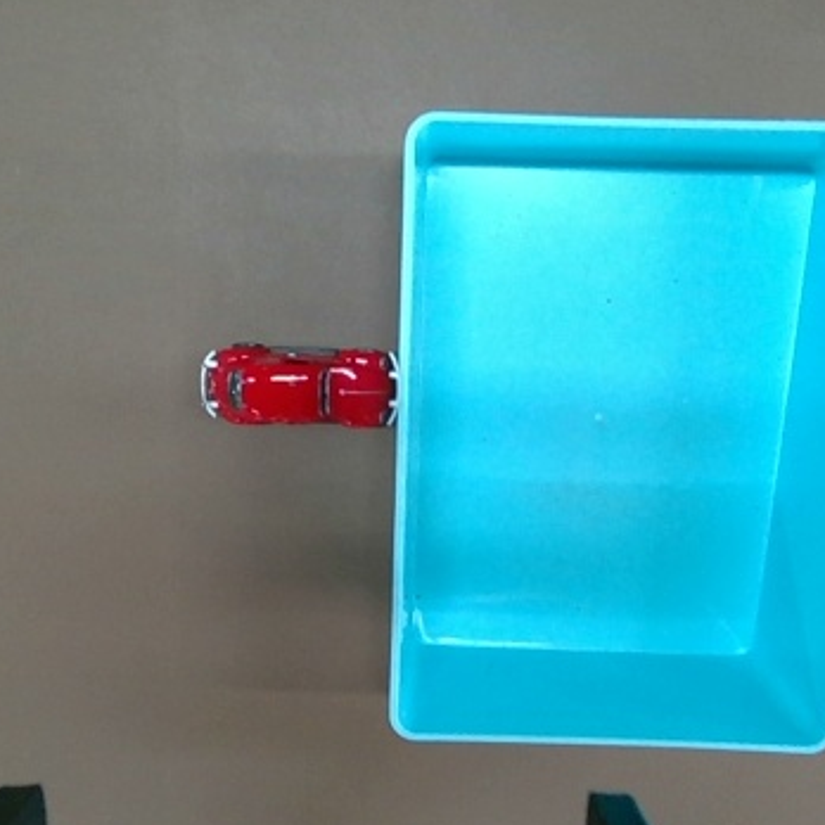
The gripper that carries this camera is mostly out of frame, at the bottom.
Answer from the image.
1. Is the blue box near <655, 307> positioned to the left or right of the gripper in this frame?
right
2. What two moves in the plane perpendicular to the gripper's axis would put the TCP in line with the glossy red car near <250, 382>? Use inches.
left: 2.5, up: 2.9
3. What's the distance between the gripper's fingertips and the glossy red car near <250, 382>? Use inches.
15.1
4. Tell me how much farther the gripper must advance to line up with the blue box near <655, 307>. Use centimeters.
38.7
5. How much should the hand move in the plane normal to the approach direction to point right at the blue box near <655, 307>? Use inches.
right: 6.8, up: 4.7
